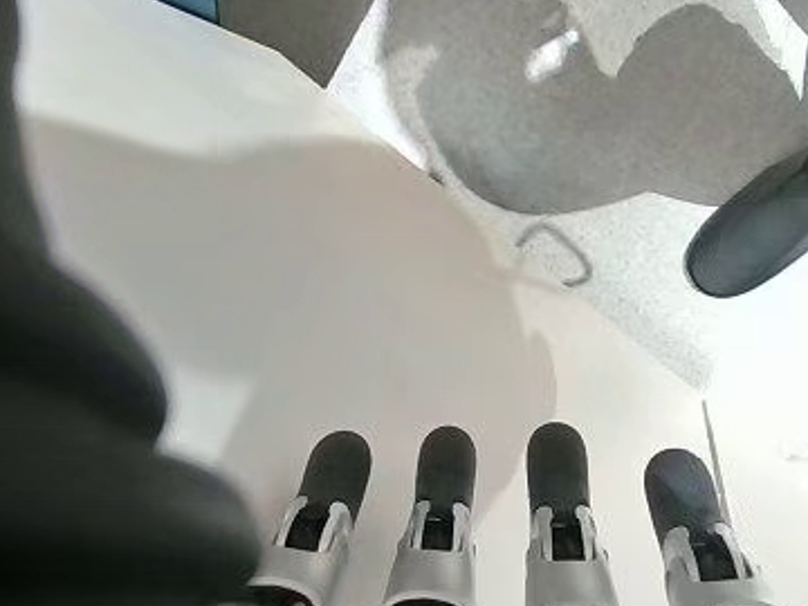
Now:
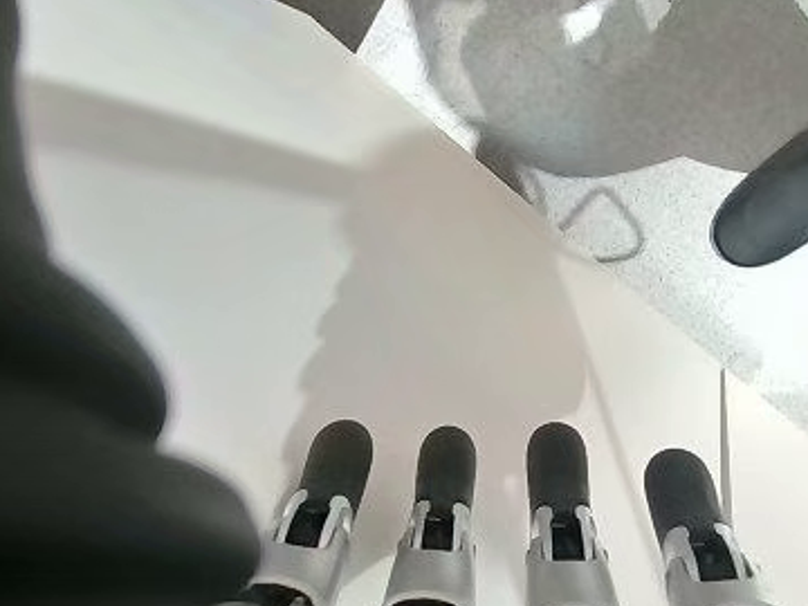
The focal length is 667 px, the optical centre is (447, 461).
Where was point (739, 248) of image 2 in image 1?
[712, 278]
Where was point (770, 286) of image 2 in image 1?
[742, 313]
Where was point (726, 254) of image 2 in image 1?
[699, 285]
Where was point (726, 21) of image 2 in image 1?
[692, 59]
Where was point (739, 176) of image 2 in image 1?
[710, 209]
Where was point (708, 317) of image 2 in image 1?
[683, 347]
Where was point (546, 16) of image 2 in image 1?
[516, 54]
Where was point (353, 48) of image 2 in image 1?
[322, 83]
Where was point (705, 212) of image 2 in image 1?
[678, 243]
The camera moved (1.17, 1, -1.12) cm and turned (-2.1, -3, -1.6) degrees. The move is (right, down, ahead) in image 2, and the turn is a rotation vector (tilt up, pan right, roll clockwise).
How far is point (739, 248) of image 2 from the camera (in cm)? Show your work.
Match in image 1: (712, 278)
Lens distortion: small
With the camera's turn undone = (712, 278) rotated by (2.1, 3, 1.6) degrees = (762, 255)
Shift in x = 762 - 739 = 23 px
Pixels from centre = 762 - 447 = 315 px
Depth = (focal length × move right - pixels from centre × move ahead) / shift = (667 × 1.17 - 315 × (-1.12)) / 23 = (780.39 - (-352.8)) / 23 = 1133.19 / 23 = 49.3 cm
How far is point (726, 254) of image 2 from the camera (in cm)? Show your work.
Match in image 1: (699, 285)
Lens distortion: small
With the camera's turn undone = (699, 285) rotated by (2.1, 3, 1.6) degrees = (748, 262)
Shift in x = 748 - 726 = 22 px
Pixels from centre = 748 - 447 = 301 px
Depth = (focal length × move right - pixels from centre × move ahead) / shift = (667 × 1.17 - 301 × (-1.12)) / 22 = (780.39 - (-337.12)) / 22 = 1117.51 / 22 = 50.8 cm
